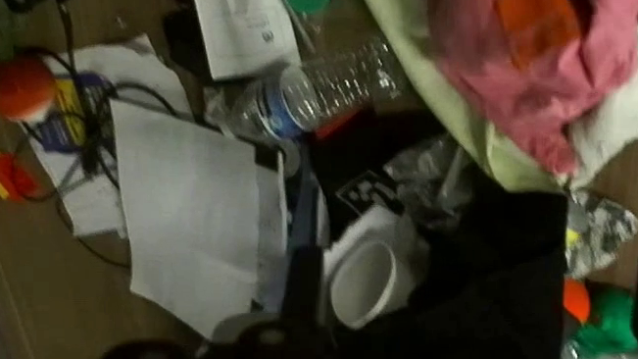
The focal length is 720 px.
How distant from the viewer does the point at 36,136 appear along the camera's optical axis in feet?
3.185

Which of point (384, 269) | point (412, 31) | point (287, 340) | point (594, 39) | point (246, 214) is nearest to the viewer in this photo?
point (287, 340)

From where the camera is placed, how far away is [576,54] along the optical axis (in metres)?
0.490

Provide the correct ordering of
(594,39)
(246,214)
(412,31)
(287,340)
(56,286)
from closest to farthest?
(287,340)
(594,39)
(412,31)
(246,214)
(56,286)

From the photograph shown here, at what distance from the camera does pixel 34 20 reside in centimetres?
87.9

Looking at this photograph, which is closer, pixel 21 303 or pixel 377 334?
pixel 377 334

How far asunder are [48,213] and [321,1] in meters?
0.580

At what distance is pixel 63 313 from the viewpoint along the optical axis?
45.33 inches

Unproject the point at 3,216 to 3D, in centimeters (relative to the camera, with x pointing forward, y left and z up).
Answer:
(110.1, 47.2, -5.5)

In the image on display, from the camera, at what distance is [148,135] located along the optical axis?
0.875 metres

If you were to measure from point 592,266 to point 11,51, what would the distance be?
732 millimetres

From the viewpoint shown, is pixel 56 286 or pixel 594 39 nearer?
pixel 594 39

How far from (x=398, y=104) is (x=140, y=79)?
1.055 ft

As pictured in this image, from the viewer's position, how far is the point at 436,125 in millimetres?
695

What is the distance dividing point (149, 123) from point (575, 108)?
51.8cm

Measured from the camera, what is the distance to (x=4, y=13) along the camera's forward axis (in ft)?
2.748

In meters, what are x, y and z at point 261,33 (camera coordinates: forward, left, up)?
(0.726, 0.058, 0.146)

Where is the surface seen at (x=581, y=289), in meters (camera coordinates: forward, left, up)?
(0.693, -0.257, -0.108)

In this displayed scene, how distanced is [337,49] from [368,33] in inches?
1.49

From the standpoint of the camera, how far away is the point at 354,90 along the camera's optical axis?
2.290 ft

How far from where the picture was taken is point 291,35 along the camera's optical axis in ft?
2.349

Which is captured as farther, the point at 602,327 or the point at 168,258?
the point at 168,258

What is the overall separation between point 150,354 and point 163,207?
82.1cm
